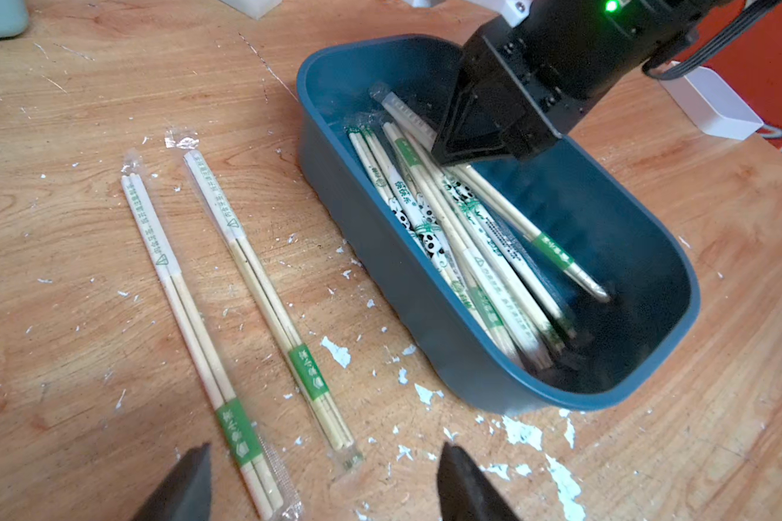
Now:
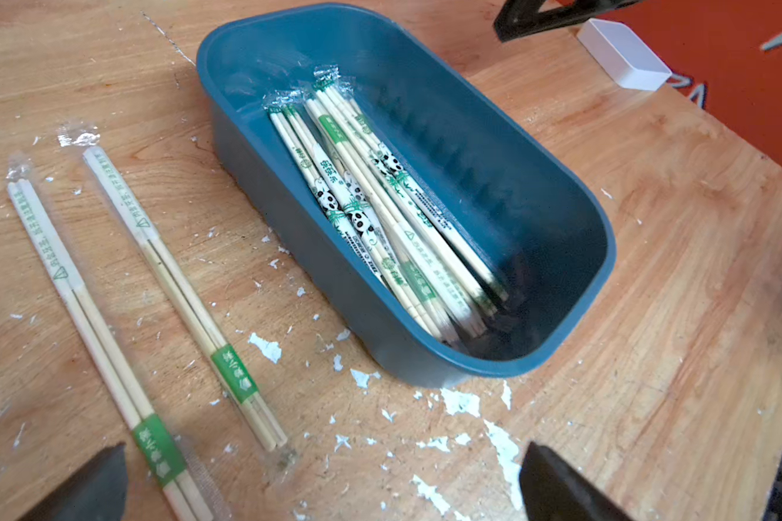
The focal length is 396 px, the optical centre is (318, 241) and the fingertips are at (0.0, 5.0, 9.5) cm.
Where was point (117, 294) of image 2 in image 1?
[207, 285]
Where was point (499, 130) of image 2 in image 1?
[576, 165]
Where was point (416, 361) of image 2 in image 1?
[481, 384]
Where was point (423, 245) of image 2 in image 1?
[492, 272]
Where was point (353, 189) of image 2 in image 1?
[424, 211]
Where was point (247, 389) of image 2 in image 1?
[319, 388]
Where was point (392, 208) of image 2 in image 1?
[462, 233]
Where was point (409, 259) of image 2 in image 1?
[477, 285]
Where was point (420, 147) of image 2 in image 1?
[494, 176]
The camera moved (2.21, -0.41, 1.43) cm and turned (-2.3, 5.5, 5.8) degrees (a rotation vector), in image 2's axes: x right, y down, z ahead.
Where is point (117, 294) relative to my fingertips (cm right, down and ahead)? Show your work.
Same point in image 1: (207, 285)
Lens distortion: small
With the camera's turn undone = (207, 285) rotated by (2.3, -5.5, -5.8) degrees = (170, 283)
Disparity in x = 170 - 117 = 53 px
Pixels from centre = 170 - 318 = -148 px
Depth = (focal length * move right - pixels from centre * move ahead) / disparity = (396 * 2.21 - (-148) * 1.43) / 53 = (875.16 - (-211.64)) / 53 = 1086.8 / 53 = 20.5 cm
Right of the camera ≈ -10.4 cm
Down from the camera ≈ 2.6 cm
Offset = (right, down, depth) - fingertips = (-10.4, 2.6, 20.5) - (0.0, 5.0, 9.5) = (-10.4, -2.4, 11.0) cm
Would closing now pinch that exact spot? no
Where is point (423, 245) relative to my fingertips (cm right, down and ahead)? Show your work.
Same point in image 1: (492, 272)
Lens distortion: small
With the camera's turn undone = (492, 272) rotated by (2.3, -5.5, -5.8) degrees = (450, 240)
Disparity in x = 450 - 423 = 27 px
Pixels from centre = 450 - 318 = 132 px
Depth = (focal length * move right - pixels from centre * move ahead) / disparity = (396 * 2.21 - 132 * 1.43) / 27 = (875.16 - 188.76) / 27 = 686.4 / 27 = 25.4 cm
Right of the camera = (x - centre x) * depth / focal length = (423 - 318) * 25.4 / 396 = 6.7 cm
Down from the camera = (y - centre y) * depth / focal length = (245 - 241) * 25.4 / 396 = 0.3 cm
Offset = (right, down, depth) - fingertips = (6.7, 0.3, 25.4) - (0.0, 5.0, 9.5) = (6.7, -4.7, 15.9) cm
Would closing now pinch that exact spot? no
